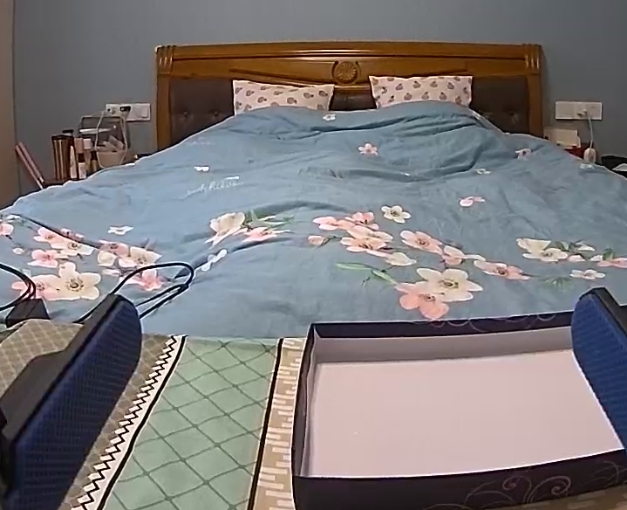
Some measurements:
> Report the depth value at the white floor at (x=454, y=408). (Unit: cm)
Roughly 36.2 cm.
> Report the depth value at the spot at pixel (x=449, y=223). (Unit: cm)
Roughly 106.3 cm.
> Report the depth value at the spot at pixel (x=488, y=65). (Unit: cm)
Roughly 219.7 cm.
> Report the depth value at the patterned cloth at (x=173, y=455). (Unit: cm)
Roughly 31.9 cm.
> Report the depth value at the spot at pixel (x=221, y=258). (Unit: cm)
Roughly 82.9 cm.
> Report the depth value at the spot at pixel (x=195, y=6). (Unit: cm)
Roughly 232.8 cm.
